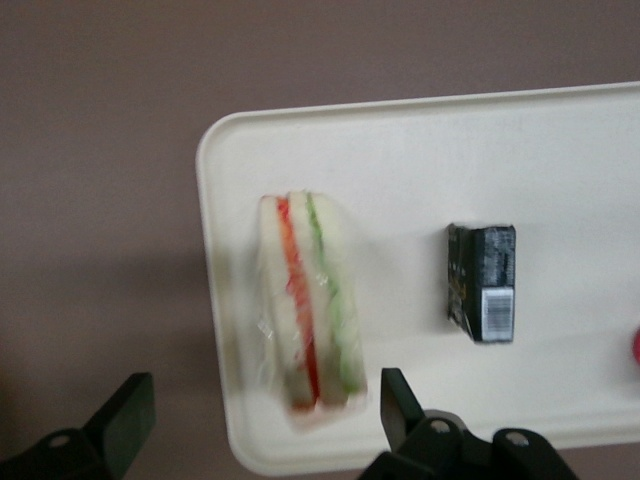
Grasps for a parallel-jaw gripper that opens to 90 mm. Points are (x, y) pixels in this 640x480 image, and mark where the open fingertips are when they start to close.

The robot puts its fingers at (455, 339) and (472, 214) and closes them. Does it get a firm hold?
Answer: Yes

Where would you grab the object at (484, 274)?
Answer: [[419, 283], [527, 273]]

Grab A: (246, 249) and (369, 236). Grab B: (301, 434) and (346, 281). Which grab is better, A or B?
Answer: B

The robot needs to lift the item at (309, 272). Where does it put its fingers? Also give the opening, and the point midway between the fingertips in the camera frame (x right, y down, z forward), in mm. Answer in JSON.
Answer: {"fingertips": [[263, 371], [372, 348]], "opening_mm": 59, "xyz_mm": [-3, 61, 205]}

